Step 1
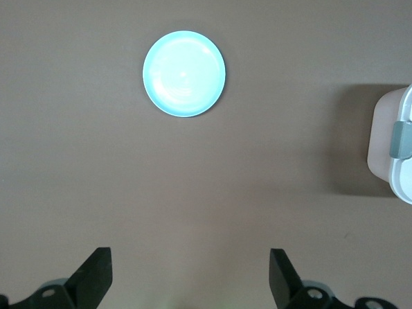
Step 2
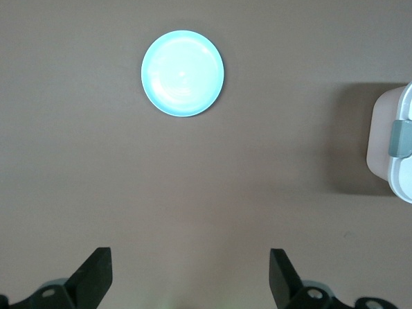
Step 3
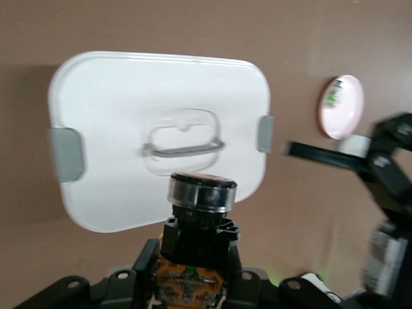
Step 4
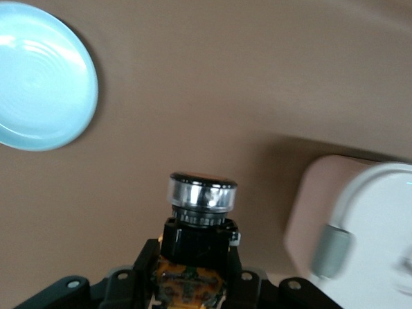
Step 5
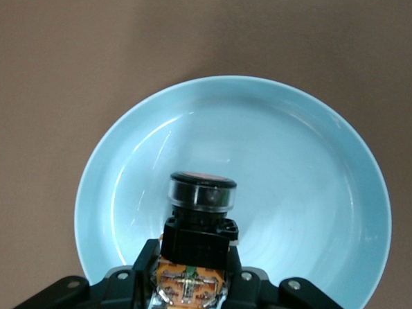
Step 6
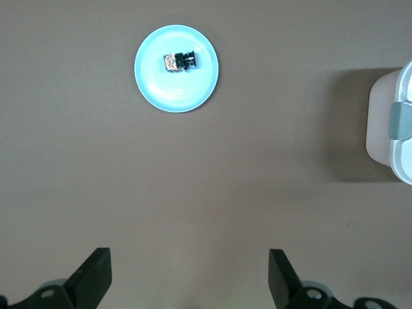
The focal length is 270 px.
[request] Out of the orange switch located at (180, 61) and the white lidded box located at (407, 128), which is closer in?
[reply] The white lidded box.
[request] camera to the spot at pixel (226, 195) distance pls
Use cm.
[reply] About 64.7 centimeters.
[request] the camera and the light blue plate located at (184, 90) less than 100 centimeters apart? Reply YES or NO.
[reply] YES.
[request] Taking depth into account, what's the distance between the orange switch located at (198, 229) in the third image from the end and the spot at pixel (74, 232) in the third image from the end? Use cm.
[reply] About 37.9 centimeters.
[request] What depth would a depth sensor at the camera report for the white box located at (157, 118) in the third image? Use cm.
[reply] About 36.6 centimeters.
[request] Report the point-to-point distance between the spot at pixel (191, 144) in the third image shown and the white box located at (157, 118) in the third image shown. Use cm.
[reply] About 6.4 centimeters.
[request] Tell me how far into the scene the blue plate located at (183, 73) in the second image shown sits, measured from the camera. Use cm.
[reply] About 61.0 centimeters.
